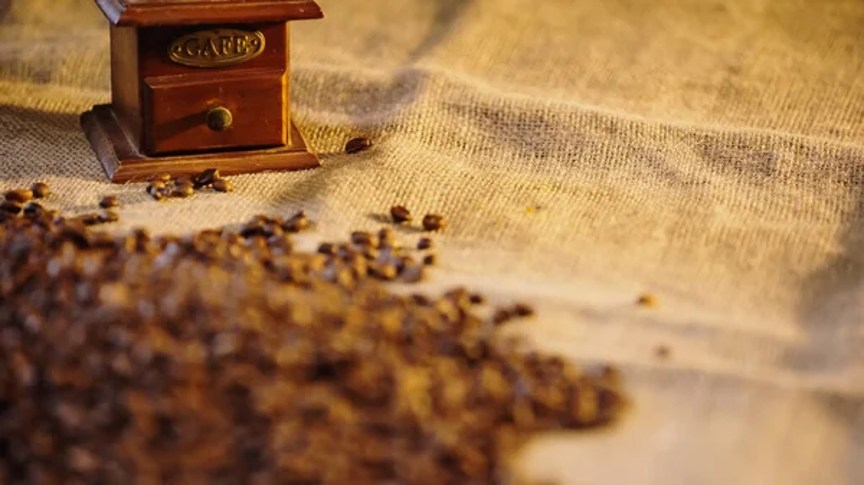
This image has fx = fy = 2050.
Give me a length estimate for the grinder wooden base @ (187, 163).
0.099 m
Give me a length estimate for the brass plaque @ (216, 48).
0.040 m
